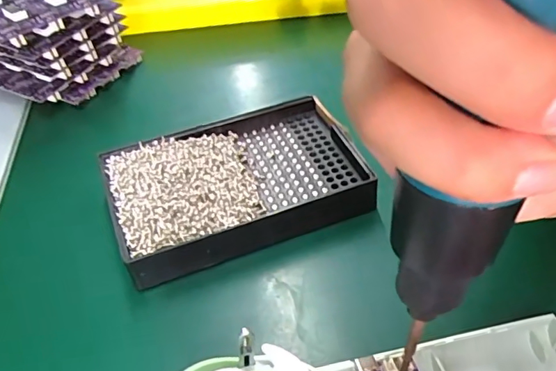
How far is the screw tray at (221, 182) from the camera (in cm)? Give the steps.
Opposite edges: (113, 226), (356, 146)
Physical span ≈ 14.6 cm
Span in pixels = √((356 - 113)² + (226 - 146)²) = 256 px
Focal length ≈ 490 px
Distance from the camera = focal length · physical span / span in pixels = 490 · 14.6 / 256 = 27.9 cm
